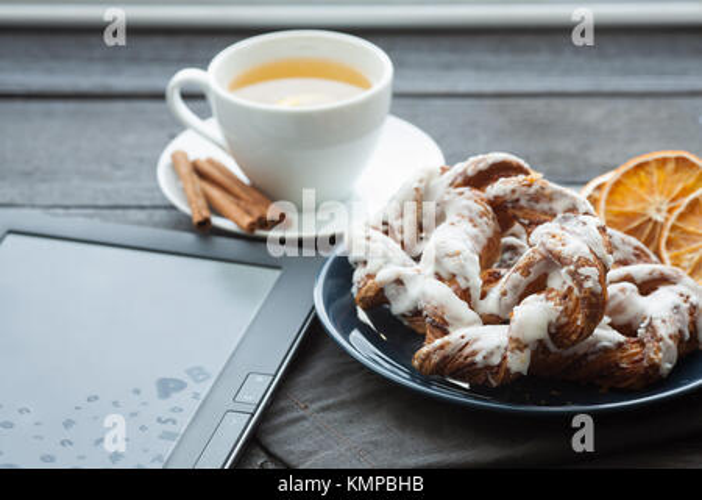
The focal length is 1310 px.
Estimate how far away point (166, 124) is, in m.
0.778
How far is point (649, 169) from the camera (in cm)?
63.1
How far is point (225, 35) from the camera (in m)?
0.881
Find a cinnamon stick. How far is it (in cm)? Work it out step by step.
Pixel: (239, 191)
Edges: (195, 160), (278, 222)
Size in the image = √((278 - 195)² + (222 - 160)²) = 104 px
Real size ≈ 5.4 cm
Distance from the camera = focal length · real size / size in the image = 1310 · 5.4 / 104 = 68.0 cm
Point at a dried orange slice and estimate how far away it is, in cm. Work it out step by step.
Pixel: (595, 189)
Edges: (588, 200), (606, 172)
Size in the image = √((606 - 588)² + (200 - 172)²) = 33 px
Real size ≈ 1.6 cm
Distance from the camera = focal length · real size / size in the image = 1310 · 1.6 / 33 = 63.5 cm
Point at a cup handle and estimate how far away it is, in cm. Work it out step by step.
Pixel: (181, 105)
Edges: (178, 72), (226, 152)
Size in the image = √((226 - 178)² + (152 - 72)²) = 93 px
Real size ≈ 4.9 cm
Distance from the camera = focal length · real size / size in the image = 1310 · 4.9 / 93 = 69.0 cm
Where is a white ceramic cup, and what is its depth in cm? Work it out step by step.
Pixel: (292, 130)
Edges: (166, 97), (381, 125)
Size in the image = √((381 - 166)² + (125 - 97)²) = 217 px
Real size ≈ 11.1 cm
Distance from the camera = focal length · real size / size in the image = 1310 · 11.1 / 217 = 67.0 cm
